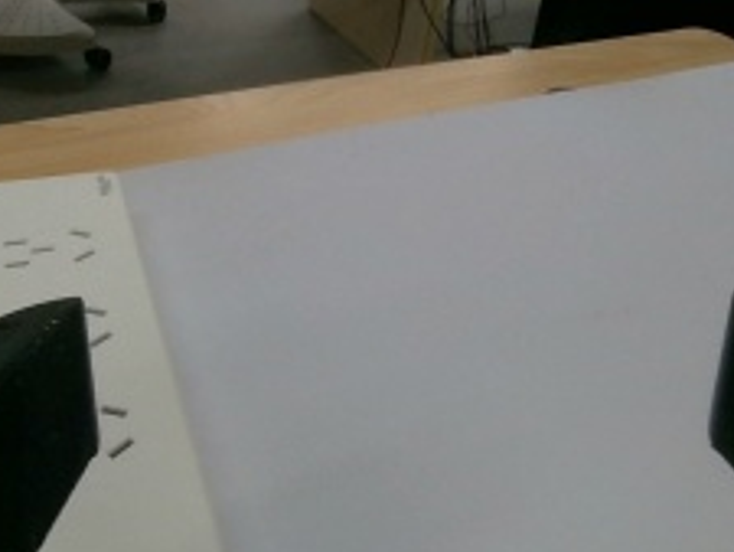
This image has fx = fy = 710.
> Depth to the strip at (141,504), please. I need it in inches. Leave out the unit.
7.4
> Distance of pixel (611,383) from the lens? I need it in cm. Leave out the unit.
28.3
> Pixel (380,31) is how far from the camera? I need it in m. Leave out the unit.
1.818
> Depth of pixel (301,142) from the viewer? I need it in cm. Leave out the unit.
38.7
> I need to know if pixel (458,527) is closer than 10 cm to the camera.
no
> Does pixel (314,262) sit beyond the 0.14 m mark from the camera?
yes
